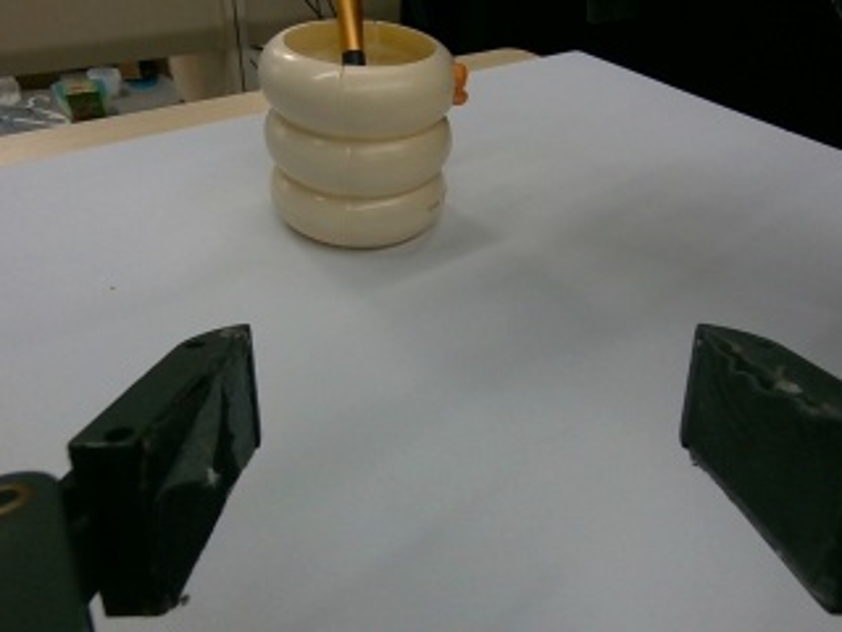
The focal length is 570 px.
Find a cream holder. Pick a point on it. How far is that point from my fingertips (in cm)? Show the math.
Where the fingertips would meet: pixel (475, 354), depth ≈ 11.4 cm
Cream holder: pixel (359, 138), depth ≈ 27.6 cm
Forward = object depth - fingertip depth = 27.6 - 11.4 = 16.2 cm
Right of the fingertips ≈ -4.2 cm
Down from the fingertips ≈ -9.4 cm
Straight-line distance = √(forward² + right² + down²) = √(16.2² + (-4.2)² + (-9.4)²) = 19.2 cm
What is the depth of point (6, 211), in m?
0.33
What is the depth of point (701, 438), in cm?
9.6
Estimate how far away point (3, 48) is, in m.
1.32
